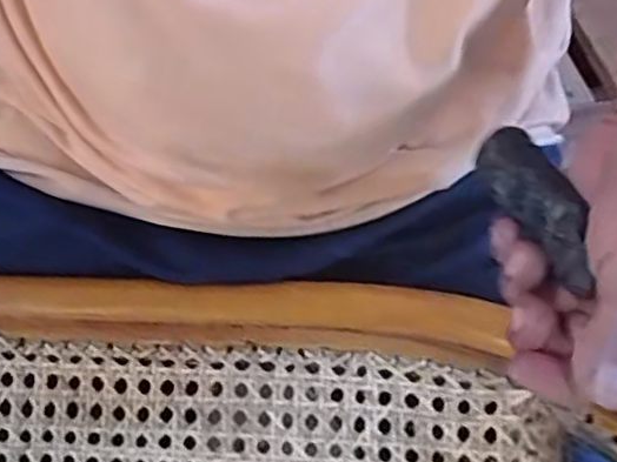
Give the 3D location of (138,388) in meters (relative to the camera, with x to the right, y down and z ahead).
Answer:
(-0.094, 0.088, 0.361)

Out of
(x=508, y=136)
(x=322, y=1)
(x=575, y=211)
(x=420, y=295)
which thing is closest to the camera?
(x=322, y=1)

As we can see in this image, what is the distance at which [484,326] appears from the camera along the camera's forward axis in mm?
386

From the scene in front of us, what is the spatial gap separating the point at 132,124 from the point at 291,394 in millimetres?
172

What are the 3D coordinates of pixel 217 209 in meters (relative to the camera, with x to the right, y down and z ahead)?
(-0.049, -0.011, 0.348)

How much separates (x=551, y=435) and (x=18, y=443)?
0.913ft

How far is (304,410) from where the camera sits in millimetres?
372

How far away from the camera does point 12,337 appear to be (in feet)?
1.157

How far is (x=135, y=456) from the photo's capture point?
1.170 ft

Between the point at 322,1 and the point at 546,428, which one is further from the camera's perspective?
the point at 546,428

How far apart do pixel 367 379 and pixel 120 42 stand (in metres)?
0.222

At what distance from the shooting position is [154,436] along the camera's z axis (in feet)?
1.179

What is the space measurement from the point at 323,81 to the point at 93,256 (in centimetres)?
16.7

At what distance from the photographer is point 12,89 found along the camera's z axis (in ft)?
1.117

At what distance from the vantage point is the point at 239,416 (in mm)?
367

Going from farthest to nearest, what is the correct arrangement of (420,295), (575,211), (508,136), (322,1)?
(420,295) → (508,136) → (575,211) → (322,1)

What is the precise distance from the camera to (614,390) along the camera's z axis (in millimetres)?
287

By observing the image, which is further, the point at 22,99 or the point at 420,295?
the point at 420,295

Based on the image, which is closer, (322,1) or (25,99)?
(322,1)

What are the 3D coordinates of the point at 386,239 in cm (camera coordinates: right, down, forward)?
(4.0, 0.5, 39.5)

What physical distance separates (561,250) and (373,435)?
0.134 meters

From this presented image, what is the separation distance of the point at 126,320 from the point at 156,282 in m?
0.027

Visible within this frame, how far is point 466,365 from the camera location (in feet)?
1.259
